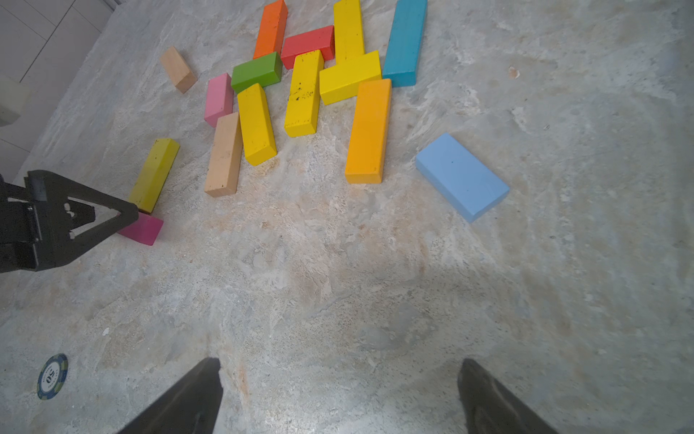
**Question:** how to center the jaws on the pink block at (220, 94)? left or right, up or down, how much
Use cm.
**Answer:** left 14.6 and up 9.3

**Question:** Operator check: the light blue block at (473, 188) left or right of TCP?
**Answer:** right

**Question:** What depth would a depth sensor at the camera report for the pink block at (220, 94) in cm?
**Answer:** 30.1

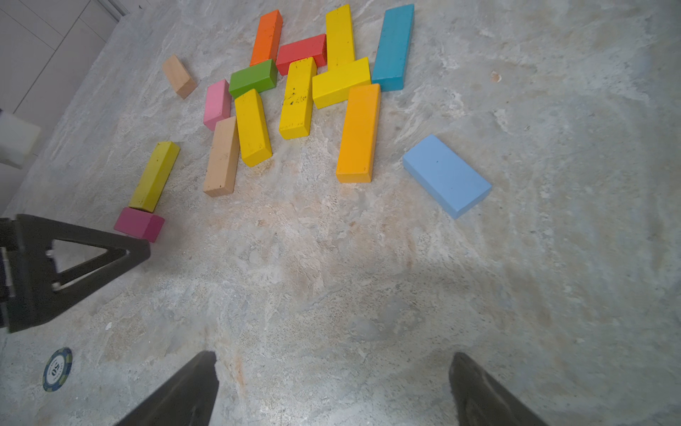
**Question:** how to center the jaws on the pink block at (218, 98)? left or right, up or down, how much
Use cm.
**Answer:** left 14.8 and up 8.7

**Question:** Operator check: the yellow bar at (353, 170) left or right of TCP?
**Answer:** right

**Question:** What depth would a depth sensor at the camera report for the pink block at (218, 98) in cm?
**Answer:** 31.0

